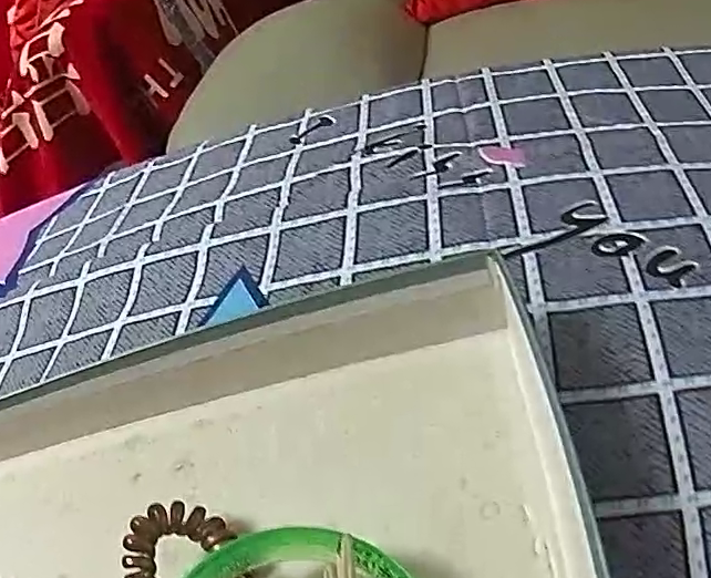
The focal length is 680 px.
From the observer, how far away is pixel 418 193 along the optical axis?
0.32m

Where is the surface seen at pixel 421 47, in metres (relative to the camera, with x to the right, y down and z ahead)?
(0.081, -0.294, 0.780)

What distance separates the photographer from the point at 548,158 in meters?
0.32

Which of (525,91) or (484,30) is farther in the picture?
(484,30)

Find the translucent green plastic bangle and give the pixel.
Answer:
[379, 573]

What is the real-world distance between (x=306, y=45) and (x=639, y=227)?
529 millimetres

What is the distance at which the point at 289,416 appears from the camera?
0.790 feet

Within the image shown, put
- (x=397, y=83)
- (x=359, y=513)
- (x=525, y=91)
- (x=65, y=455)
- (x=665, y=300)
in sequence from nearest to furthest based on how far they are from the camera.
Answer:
(x=359, y=513) < (x=665, y=300) < (x=65, y=455) < (x=525, y=91) < (x=397, y=83)

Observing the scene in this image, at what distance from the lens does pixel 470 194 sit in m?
0.31

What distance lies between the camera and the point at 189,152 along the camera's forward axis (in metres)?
0.46

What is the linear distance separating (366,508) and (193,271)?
6.91 inches

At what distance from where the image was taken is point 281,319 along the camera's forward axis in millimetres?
237

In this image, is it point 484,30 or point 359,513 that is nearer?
point 359,513

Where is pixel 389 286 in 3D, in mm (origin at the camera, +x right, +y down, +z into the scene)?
(11, -1, 230)

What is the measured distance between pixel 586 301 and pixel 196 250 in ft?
0.64

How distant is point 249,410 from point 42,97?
72.6cm

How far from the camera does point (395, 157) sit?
1.165ft

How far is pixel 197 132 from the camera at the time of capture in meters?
0.64
